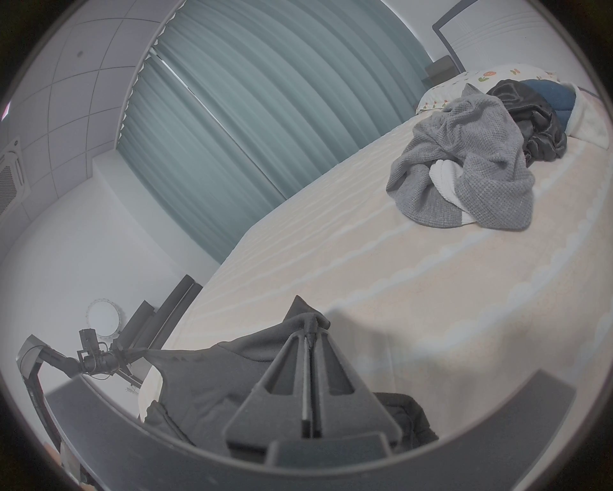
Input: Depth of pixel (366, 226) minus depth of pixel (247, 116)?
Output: -0.891 metres
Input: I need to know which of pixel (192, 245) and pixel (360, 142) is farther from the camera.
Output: pixel (192, 245)
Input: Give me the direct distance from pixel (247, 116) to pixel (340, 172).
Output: 1.102 metres
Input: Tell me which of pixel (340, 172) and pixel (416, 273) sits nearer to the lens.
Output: pixel (416, 273)
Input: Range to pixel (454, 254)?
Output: 0.131 metres
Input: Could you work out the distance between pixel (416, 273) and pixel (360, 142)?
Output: 1.329 metres
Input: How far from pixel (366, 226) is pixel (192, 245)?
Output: 2.614 metres
